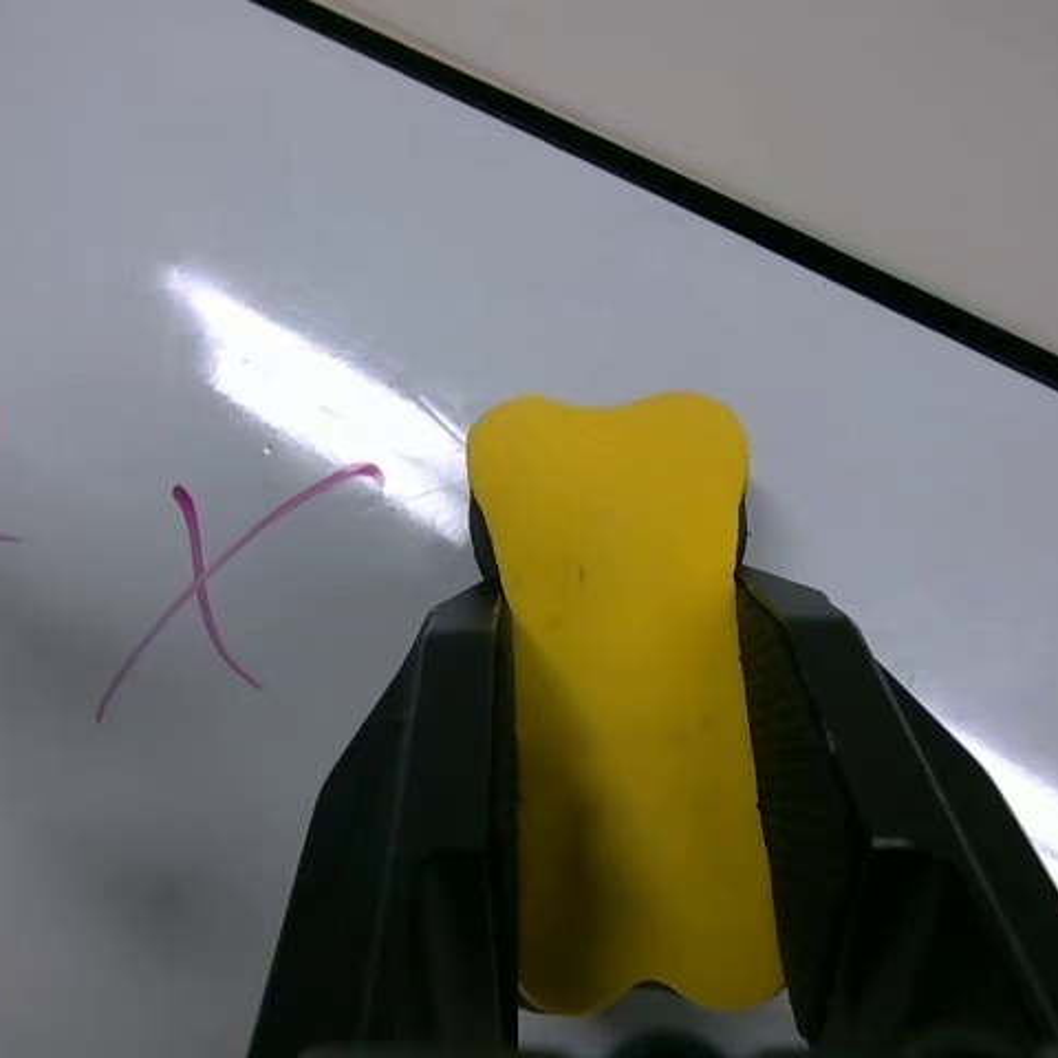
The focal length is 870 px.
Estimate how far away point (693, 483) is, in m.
0.102
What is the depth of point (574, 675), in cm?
9.2
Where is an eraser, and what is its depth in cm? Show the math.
Position in the image: (624, 708)
Edges: (605, 408), (641, 982)
Size in pixels = sqrt((641 - 605)^2 + (982 - 408)^2) = 575 px
True size: about 6.3 cm
Depth = focal length * true size / size in pixels = 870 * 6.3 / 575 = 9.5 cm
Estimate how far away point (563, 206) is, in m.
0.144
